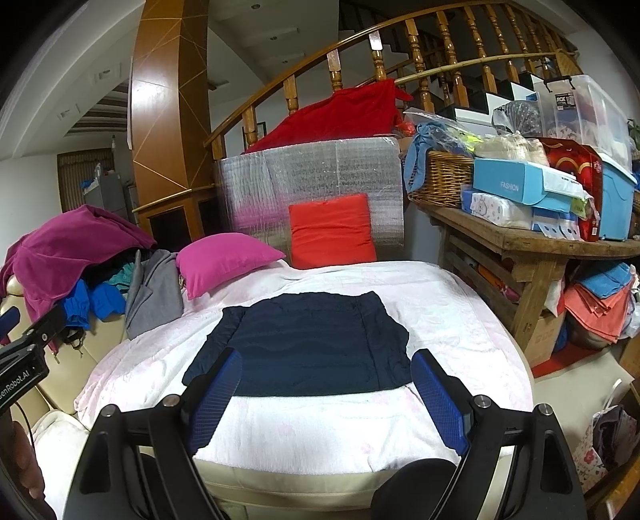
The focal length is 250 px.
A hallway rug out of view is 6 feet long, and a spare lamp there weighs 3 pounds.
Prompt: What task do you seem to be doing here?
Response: I seem to be folding or laying out a dark garment.

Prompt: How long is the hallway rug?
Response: The hallway rug is 6 feet long.

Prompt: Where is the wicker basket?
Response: The wicker basket is on the wooden table.

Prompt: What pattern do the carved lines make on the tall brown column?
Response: Diamonds

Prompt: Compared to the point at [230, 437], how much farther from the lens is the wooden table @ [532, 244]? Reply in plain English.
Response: By about 8.2 cm.

